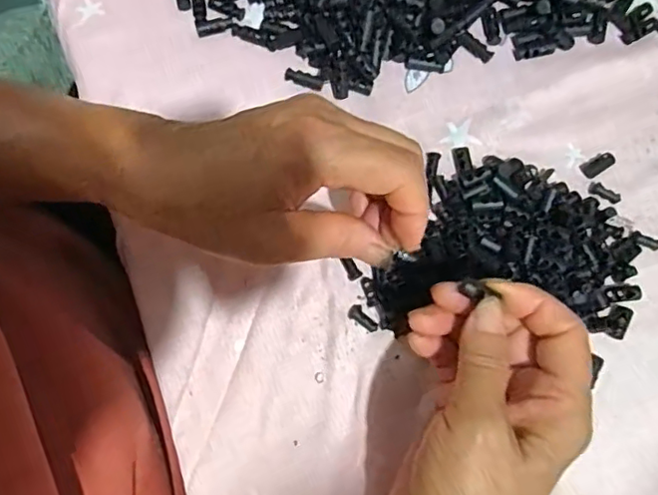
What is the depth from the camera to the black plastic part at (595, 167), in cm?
35.4
